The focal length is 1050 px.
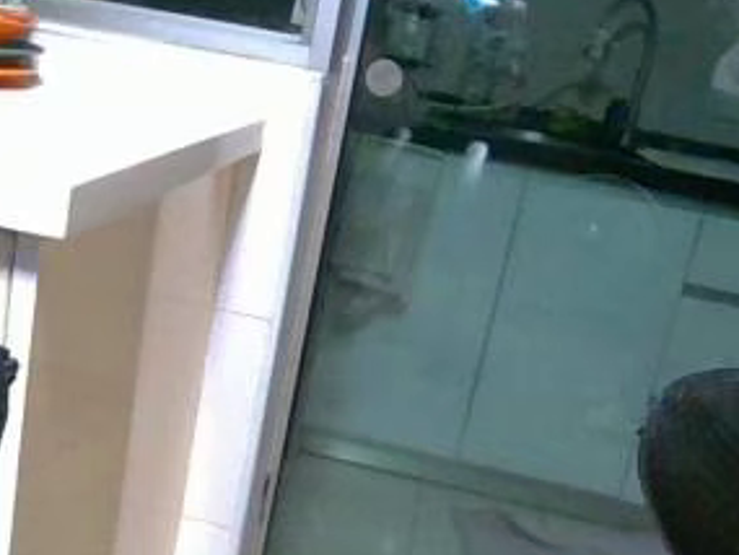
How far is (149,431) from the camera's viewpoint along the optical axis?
3.208 feet

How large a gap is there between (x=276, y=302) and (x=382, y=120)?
9.49 inches

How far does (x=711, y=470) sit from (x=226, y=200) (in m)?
1.004

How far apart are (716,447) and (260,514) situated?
3.983 ft

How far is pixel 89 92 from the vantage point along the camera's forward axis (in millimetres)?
1030

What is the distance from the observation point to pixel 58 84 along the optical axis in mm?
1043

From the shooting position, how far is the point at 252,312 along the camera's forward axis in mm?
1124

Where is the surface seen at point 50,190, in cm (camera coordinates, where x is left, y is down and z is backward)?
(19.3, -5.2, -62.0)

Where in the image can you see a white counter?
(63, 133)

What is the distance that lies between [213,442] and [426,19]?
0.518 metres

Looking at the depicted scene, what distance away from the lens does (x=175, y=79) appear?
1.091 meters

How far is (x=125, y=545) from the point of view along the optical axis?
98.0 cm

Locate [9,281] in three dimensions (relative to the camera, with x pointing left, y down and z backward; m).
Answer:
(0.230, 0.003, -0.650)

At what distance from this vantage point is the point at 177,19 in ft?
3.611

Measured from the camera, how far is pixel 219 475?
1.165 metres

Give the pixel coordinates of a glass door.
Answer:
(582, 211)
